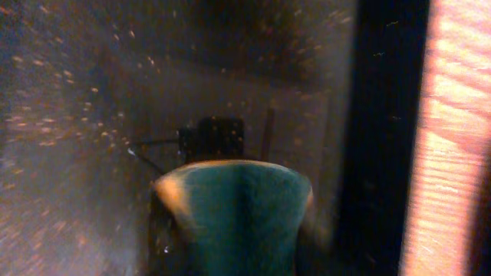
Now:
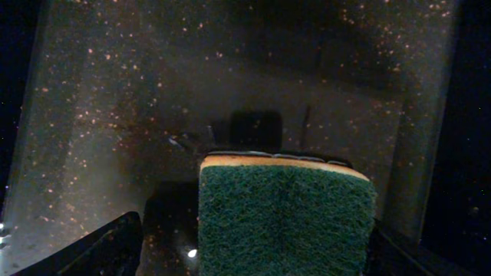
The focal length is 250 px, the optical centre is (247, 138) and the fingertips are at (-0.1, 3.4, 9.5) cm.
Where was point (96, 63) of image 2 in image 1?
[29, 69]
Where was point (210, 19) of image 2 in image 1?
[159, 16]
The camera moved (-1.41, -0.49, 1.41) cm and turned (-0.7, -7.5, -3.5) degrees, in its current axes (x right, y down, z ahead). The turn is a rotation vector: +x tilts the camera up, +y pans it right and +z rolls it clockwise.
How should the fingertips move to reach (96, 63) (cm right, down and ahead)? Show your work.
Same point in image 1: (29, 69)
Lens distortion: small
With the camera's turn undone = (29, 69) rotated by (0.7, 7.5, 3.5) degrees = (84, 61)
Parallax in x = 84 - 96 = -12 px
Pixels from centre = 84 - 247 = -163 px
Depth = (focal length × move right - pixels from centre × move ahead) / parallax = (250 × (-1.41) - (-163) × 1.41) / (-12) = (-352.5 - (-229.83)) / (-12) = -122.67 / (-12) = 10.2 cm
Right of the camera = (x - centre x) × depth / focal length = (96 - 247) × 10.2 / 250 = -6.2 cm
Down from the camera = (y - centre y) × depth / focal length = (63 - 138) × 10.2 / 250 = -3.1 cm
From the fingertips = (right, down, depth) - fingertips = (-6.2, -3.1, 10.2) - (-0.1, 3.4, 9.5) = (-6.1, -6.5, 0.7) cm
Would the fingertips close on that exact spot? no
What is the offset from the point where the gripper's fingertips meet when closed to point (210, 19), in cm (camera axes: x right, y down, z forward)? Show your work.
Same point in image 1: (159, 16)
Lens distortion: small
With the camera's turn undone = (159, 16) rotated by (0.7, 7.5, 3.5) degrees = (201, 12)
Parallax in x = 201 - 210 = -9 px, too small to triangulate
Estimated depth ≈ 10.5 cm
Right of the camera = (x - centre x) × depth / focal length = (210 - 247) × 10.5 / 250 = -1.6 cm
Down from the camera = (y - centre y) × depth / focal length = (19 - 138) × 10.5 / 250 = -5.0 cm
From the fingertips = (right, down, depth) - fingertips = (-1.6, -5.0, 10.5) - (-0.1, 3.4, 9.5) = (-1.5, -8.4, 1.0) cm
Would the fingertips close on that exact spot? no
